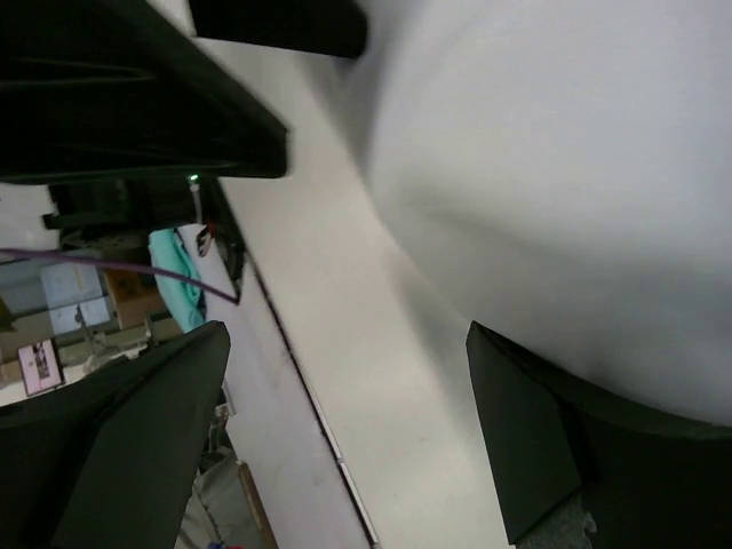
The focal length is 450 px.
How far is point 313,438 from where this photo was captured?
377 mm

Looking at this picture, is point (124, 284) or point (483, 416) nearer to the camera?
point (483, 416)

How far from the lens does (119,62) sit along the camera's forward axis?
100 mm

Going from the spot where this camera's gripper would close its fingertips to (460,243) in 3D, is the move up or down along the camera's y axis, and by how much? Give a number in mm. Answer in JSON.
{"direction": "up", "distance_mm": 30}

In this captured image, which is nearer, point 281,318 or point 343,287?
point 343,287

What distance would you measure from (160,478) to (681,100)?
0.14m

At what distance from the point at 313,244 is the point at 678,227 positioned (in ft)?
0.68

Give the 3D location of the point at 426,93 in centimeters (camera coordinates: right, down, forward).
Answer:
(2.1, -6.6, 15.7)

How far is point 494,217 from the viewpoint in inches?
5.67

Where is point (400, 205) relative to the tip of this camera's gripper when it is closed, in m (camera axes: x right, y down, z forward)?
(0.021, -0.048, 0.038)

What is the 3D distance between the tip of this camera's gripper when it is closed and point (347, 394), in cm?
15.8

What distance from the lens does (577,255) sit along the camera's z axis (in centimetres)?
12.2

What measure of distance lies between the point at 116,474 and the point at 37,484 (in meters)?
0.02

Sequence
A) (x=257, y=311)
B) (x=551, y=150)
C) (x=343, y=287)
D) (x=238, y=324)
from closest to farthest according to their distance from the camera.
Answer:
(x=551, y=150), (x=343, y=287), (x=257, y=311), (x=238, y=324)

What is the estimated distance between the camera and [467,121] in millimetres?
144

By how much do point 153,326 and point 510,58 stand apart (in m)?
3.50

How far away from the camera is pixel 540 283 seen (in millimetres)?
135

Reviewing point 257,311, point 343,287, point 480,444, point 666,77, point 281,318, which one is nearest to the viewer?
point 666,77

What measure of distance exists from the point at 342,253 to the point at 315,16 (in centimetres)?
11.5

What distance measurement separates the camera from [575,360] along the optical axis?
131mm

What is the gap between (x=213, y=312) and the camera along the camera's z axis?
71.0cm

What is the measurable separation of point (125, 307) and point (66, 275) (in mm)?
660

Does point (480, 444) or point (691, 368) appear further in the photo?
point (480, 444)

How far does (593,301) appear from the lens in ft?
0.40

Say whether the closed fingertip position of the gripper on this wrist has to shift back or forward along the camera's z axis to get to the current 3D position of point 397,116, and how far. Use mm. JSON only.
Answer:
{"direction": "forward", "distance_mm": 24}

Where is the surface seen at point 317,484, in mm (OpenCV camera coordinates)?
(-45, 187, 411)

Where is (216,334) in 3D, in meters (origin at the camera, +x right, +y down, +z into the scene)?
(-0.047, 0.016, 0.139)
